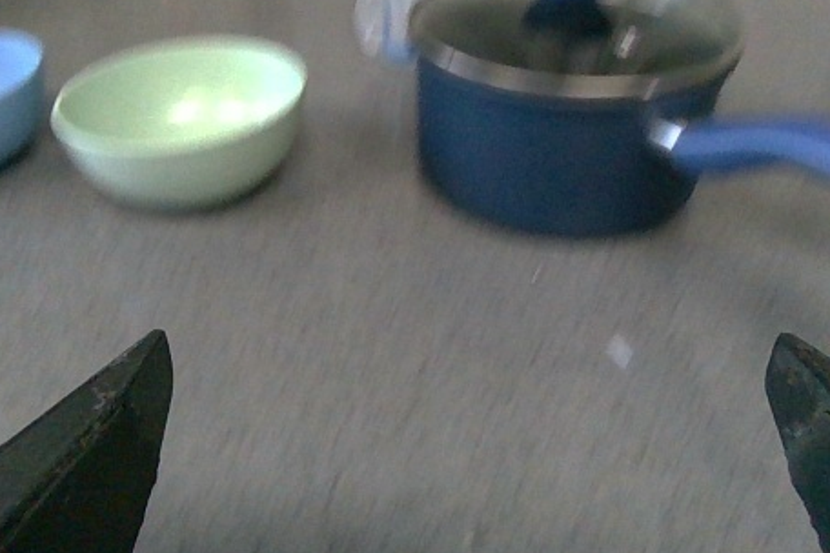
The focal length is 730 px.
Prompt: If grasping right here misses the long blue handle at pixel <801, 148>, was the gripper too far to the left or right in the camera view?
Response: left

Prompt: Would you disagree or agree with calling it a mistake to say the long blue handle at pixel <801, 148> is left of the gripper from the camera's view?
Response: agree

